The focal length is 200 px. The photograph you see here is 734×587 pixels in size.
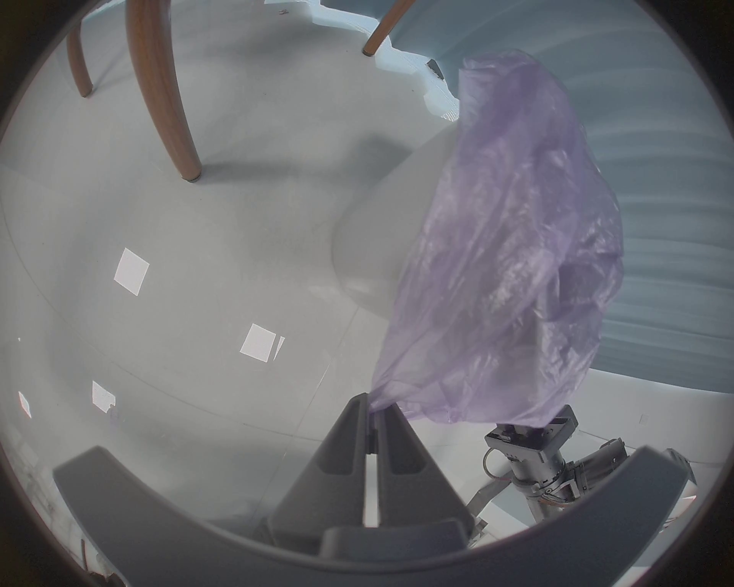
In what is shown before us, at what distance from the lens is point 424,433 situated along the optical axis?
38.1cm

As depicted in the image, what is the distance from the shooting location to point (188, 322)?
0.620ft

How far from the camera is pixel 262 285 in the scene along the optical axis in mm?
227

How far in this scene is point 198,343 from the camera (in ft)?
0.64

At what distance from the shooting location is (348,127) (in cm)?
25.5

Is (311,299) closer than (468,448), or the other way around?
(311,299)

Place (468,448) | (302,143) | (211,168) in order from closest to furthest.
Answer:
(211,168)
(302,143)
(468,448)

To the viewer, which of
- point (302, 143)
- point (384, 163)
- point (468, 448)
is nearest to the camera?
point (302, 143)

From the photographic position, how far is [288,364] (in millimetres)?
248

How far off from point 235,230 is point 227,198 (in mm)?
43

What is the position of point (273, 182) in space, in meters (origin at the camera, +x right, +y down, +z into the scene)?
(-0.120, -0.146, 0.220)

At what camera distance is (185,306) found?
186mm

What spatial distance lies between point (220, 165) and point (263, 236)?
0.11m

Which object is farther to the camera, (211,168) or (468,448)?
(468,448)

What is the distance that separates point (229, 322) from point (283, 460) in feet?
0.78

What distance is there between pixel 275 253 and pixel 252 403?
0.674ft

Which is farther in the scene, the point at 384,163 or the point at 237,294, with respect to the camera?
the point at 384,163

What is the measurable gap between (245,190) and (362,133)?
20.7 centimetres

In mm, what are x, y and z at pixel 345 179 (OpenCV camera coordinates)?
(-32, -170, 262)

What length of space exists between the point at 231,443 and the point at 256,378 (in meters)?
0.12

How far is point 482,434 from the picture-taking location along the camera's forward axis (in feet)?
1.74

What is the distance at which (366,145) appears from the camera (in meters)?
0.27

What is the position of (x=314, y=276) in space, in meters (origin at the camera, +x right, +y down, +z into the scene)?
(-0.069, -0.026, 0.256)
